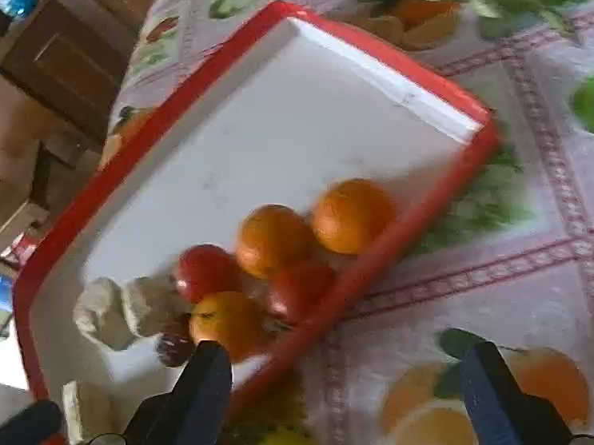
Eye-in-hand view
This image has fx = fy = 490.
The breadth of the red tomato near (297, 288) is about 3.0 cm.
